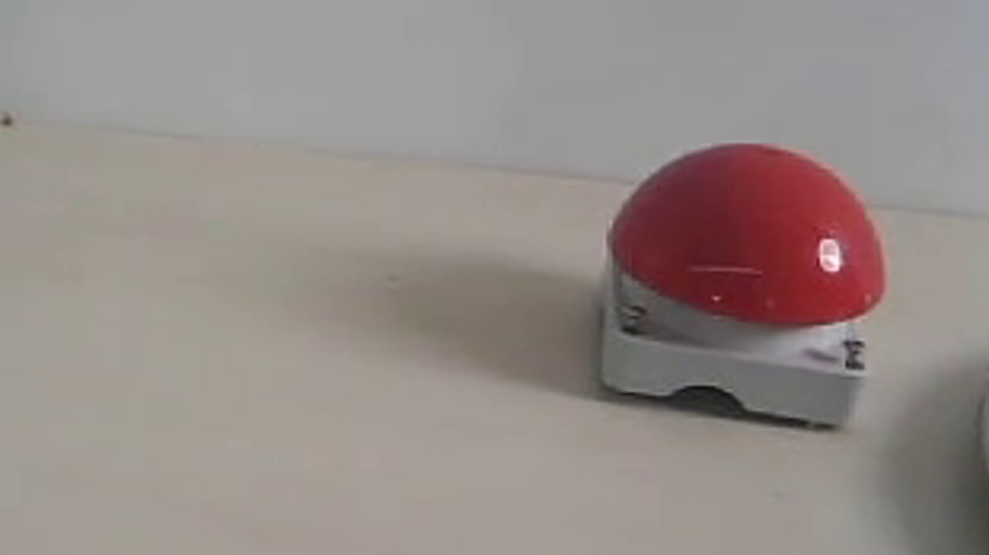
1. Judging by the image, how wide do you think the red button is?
3.4 inches
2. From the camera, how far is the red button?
20.0 inches
